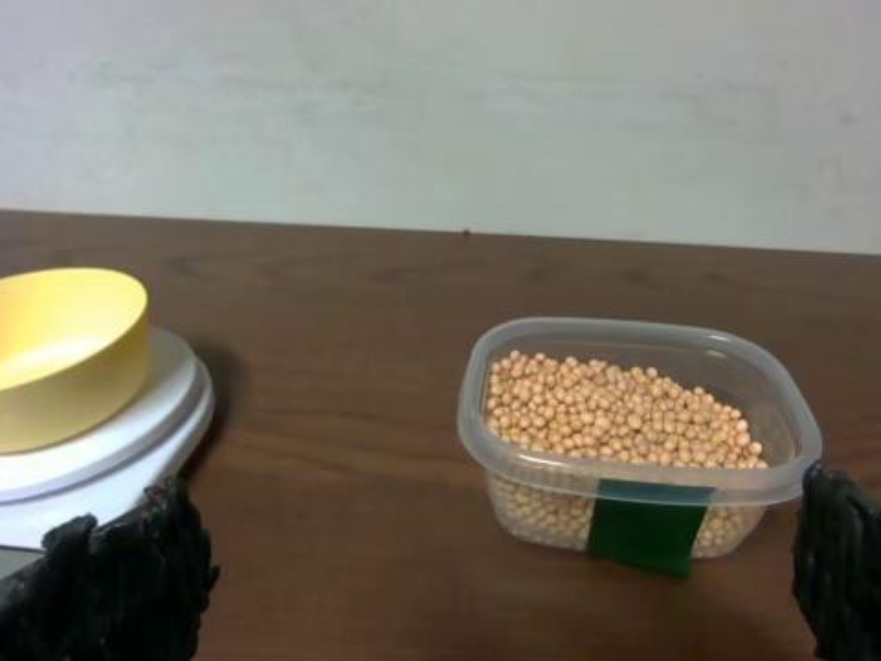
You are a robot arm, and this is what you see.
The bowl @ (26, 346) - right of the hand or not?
No
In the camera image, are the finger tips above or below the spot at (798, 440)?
The finger tips appear below the spot at (798, 440) in the camera image.
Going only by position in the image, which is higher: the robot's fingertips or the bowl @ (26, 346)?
In the image, the bowl @ (26, 346) appears higher than the robot's fingertips.
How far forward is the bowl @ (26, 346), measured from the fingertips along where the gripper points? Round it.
22 centimeters or so.
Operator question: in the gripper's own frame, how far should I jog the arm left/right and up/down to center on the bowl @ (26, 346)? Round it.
The gripper should go 26 centimeters left and 8 centimeters down.
